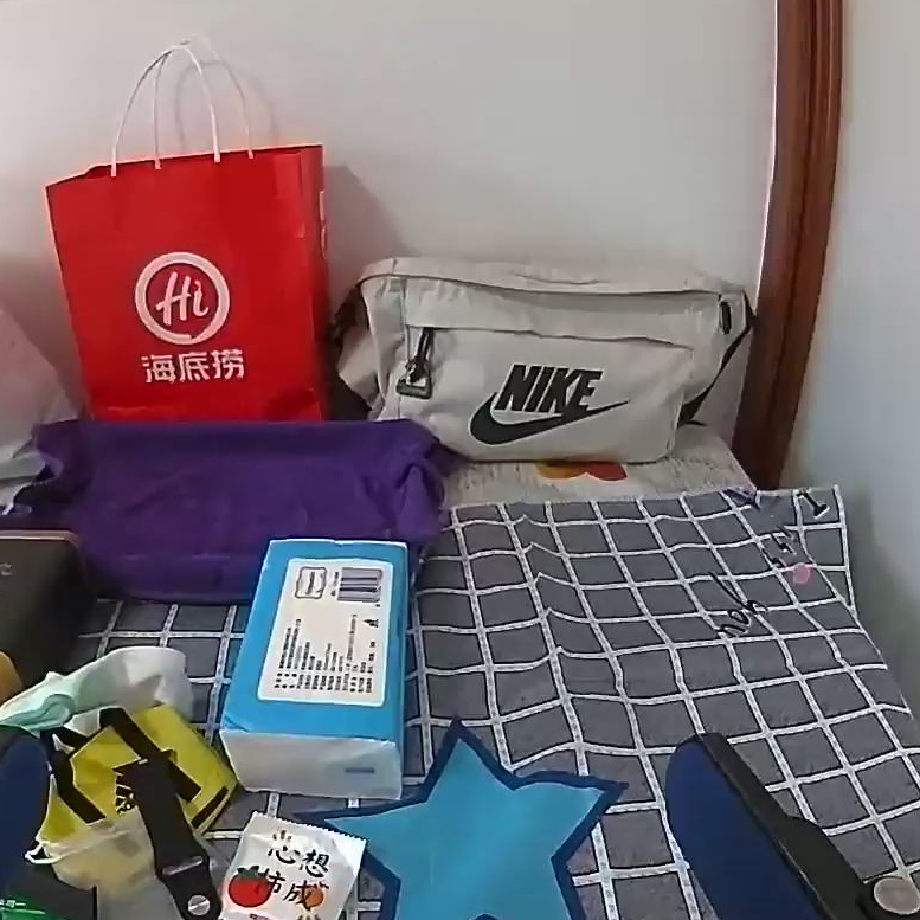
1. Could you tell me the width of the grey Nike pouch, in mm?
173 mm.
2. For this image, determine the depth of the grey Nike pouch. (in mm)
606 mm.
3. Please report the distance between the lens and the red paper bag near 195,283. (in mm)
592 mm.
